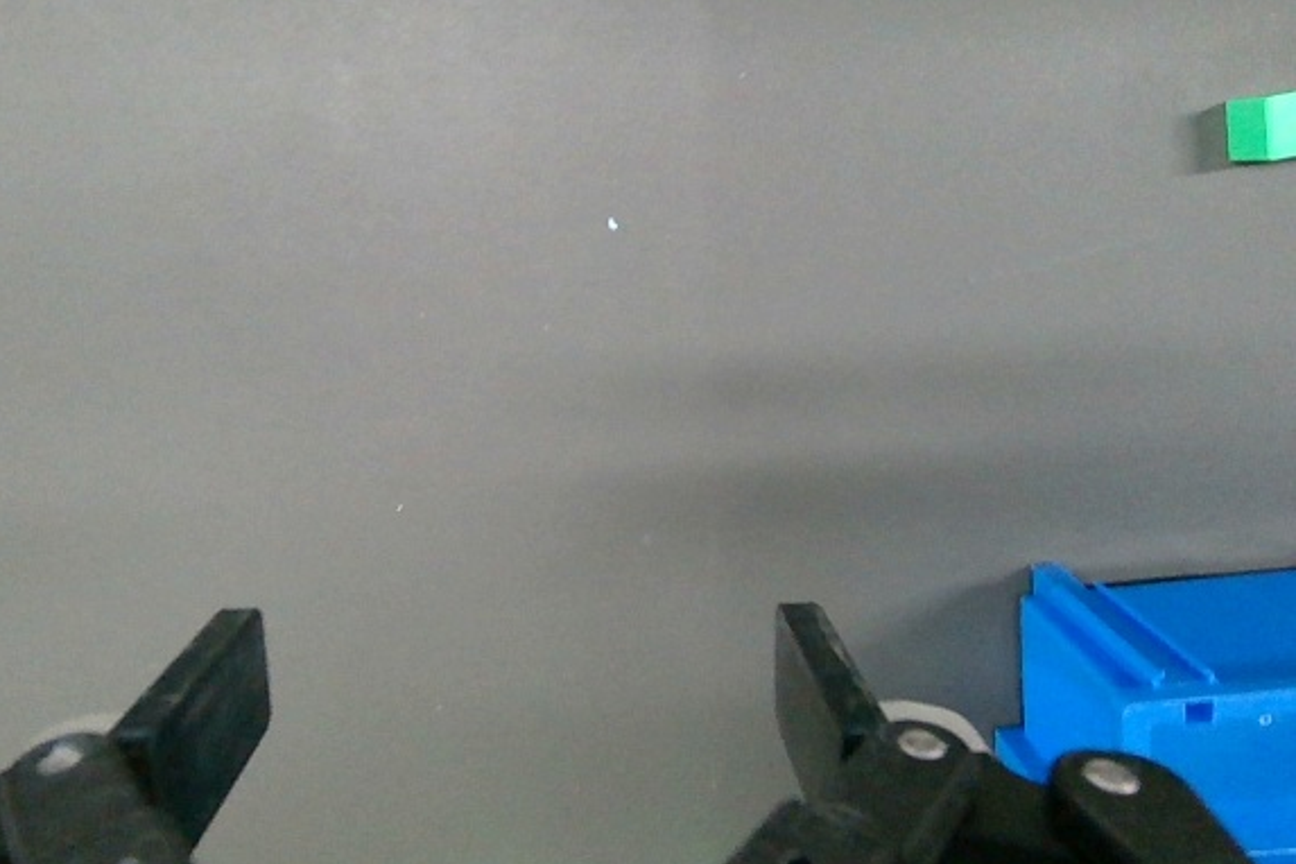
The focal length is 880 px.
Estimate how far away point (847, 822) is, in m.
0.085
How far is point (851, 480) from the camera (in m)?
0.553
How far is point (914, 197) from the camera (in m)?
0.523
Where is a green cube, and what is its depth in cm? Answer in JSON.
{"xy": [1258, 121], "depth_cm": 49.2}
